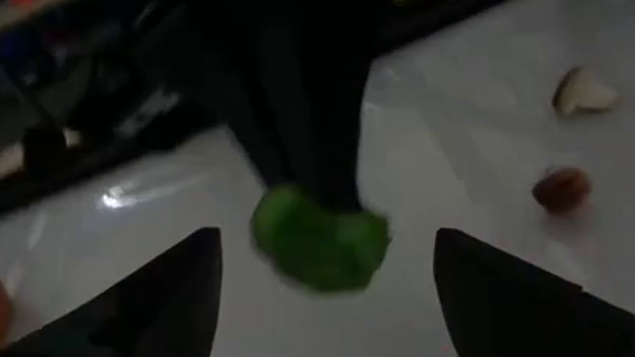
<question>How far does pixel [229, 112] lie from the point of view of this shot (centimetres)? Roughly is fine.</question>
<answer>16 centimetres.</answer>
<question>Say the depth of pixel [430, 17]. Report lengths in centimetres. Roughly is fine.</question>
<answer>46 centimetres.</answer>
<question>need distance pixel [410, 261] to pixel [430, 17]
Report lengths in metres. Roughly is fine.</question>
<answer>0.27 metres.</answer>
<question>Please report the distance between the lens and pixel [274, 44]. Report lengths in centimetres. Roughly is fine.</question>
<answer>15 centimetres.</answer>
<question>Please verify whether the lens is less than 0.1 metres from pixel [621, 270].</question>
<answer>No.</answer>
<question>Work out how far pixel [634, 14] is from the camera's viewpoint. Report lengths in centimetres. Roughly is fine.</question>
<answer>36 centimetres.</answer>
